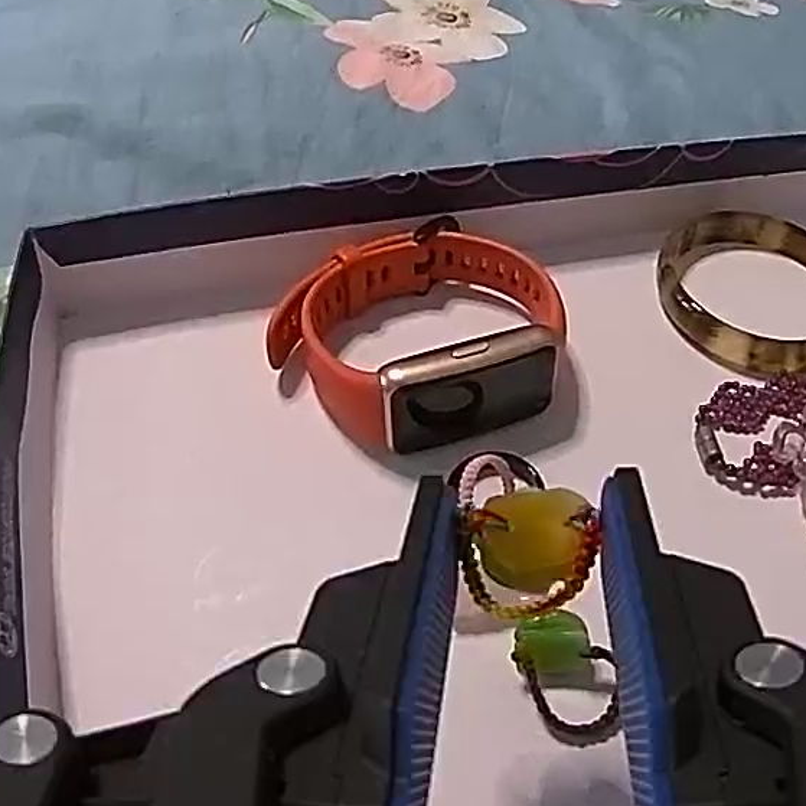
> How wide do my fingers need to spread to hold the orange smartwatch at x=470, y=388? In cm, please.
6.6 centimeters.
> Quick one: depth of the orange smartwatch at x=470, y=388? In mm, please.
198 millimeters.
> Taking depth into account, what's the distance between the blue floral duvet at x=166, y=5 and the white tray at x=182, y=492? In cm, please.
36.0 centimeters.
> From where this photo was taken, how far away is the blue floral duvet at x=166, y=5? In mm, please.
458 millimeters.
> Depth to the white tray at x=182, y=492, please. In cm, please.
18.8 centimeters.
